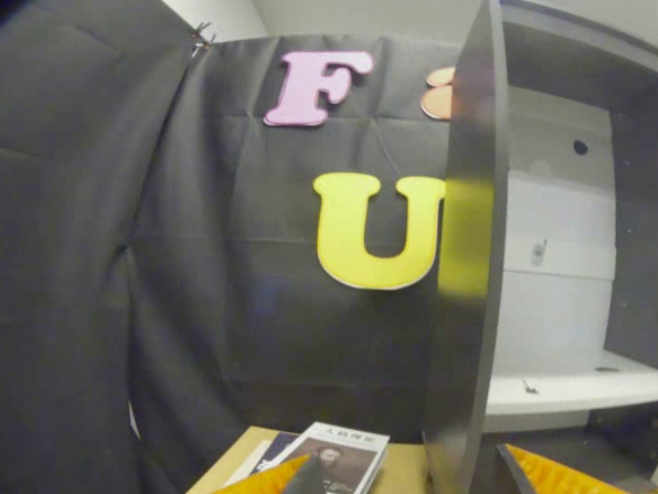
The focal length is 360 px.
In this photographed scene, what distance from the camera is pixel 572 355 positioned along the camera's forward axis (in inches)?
20.81

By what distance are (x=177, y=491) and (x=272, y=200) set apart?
1.060 meters

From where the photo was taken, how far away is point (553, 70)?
0.513 meters

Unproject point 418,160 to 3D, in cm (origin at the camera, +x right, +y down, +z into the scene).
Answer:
(23.4, -27.1, 91.4)

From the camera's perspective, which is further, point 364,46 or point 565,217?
point 364,46

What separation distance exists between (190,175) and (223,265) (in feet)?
1.026

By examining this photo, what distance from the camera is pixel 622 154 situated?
0.571 meters

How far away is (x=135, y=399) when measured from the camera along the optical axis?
32.78 inches

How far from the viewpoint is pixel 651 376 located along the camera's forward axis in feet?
1.163

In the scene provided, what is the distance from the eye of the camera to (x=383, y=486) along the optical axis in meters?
0.583

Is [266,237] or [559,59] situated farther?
[266,237]

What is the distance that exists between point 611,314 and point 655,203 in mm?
302

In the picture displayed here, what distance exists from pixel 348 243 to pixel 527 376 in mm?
560

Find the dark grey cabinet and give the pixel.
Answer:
[465,249]

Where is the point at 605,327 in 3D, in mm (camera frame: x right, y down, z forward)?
(601, 189, 579)

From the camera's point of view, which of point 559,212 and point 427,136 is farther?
point 427,136

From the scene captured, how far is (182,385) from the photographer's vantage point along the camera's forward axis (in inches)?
33.74

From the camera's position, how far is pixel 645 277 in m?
0.472
